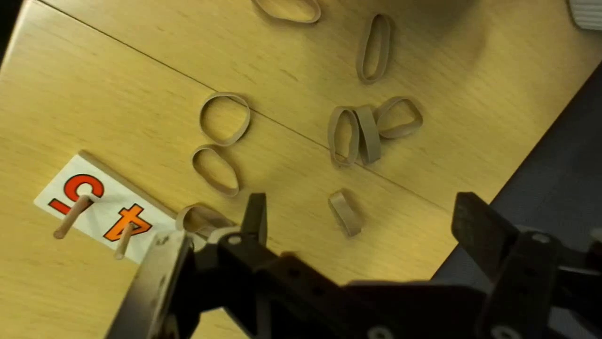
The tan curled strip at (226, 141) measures 4.0 centimetres across.
